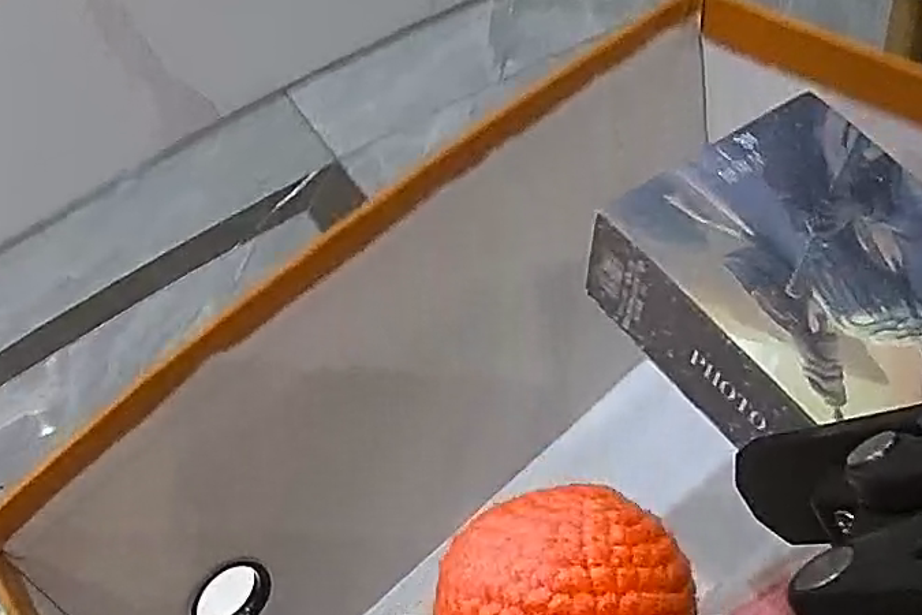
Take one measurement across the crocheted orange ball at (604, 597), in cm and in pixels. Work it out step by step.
Real size: about 3.9 cm
Opposite edges: (441, 570), (694, 612)
Size in the image = sqrt((694 - 441)^2 + (612 - 570)^2) = 256 px
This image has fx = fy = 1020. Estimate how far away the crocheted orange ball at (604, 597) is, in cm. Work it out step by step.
Depth = focal length * real size / size in the image = 1020 * 3.9 / 256 = 15.5 cm
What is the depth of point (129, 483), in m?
0.190
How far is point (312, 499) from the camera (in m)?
0.236
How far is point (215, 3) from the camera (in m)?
1.088
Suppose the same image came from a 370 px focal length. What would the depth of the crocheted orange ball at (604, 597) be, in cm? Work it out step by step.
Depth = focal length * real size / size in the image = 370 * 3.9 / 256 = 5.6 cm
